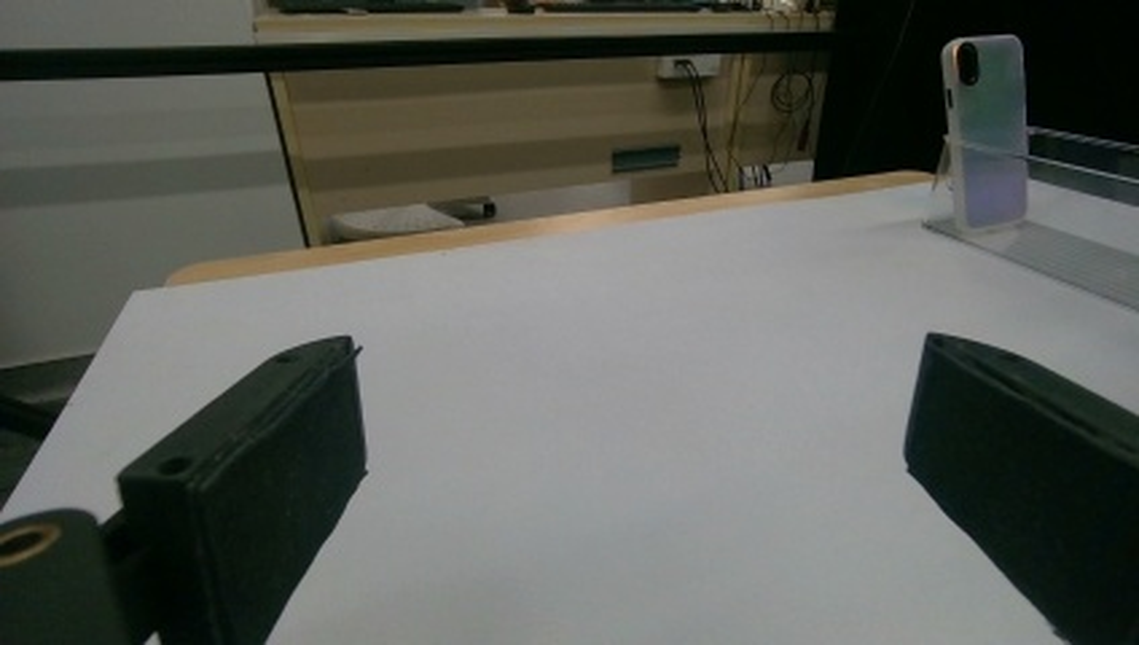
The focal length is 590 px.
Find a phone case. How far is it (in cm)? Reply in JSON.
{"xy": [987, 116], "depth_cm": 44.8}
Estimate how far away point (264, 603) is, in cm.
6.8
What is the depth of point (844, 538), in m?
0.204
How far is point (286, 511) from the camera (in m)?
0.072
